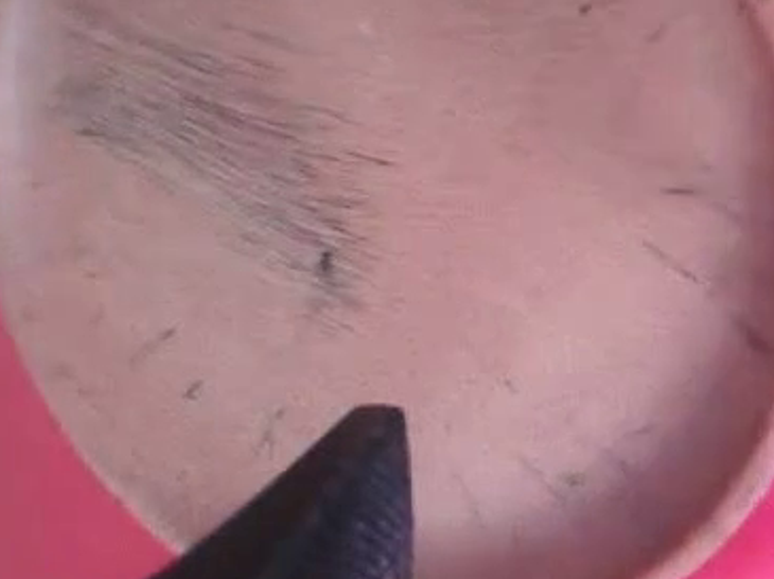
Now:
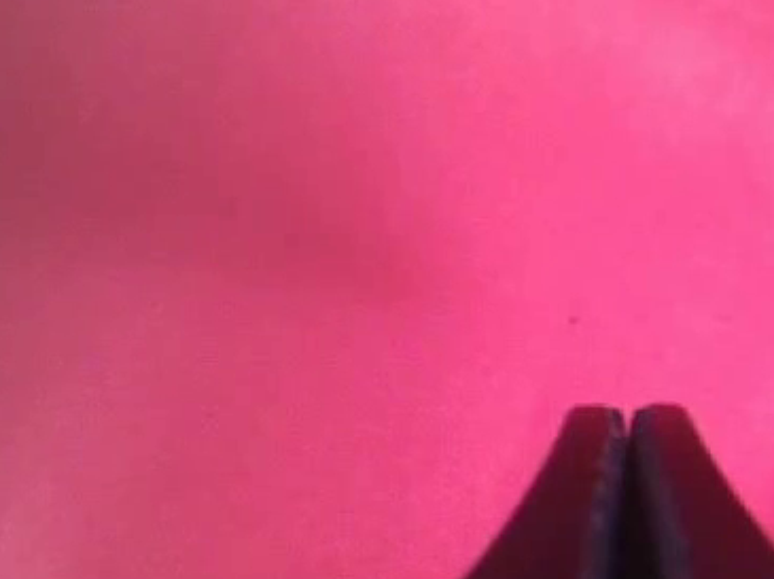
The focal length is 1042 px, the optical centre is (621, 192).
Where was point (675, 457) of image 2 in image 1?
on the gripper
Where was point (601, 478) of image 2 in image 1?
on the gripper
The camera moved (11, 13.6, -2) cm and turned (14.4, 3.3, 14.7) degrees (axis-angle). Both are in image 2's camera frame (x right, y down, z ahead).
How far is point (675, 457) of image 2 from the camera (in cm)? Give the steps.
In image 1: it moves with the camera, so can't triangulate
Depth ≈ 10.1 cm
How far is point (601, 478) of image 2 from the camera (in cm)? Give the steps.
In image 1: it moves with the camera, so can't triangulate
Depth ≈ 9.7 cm
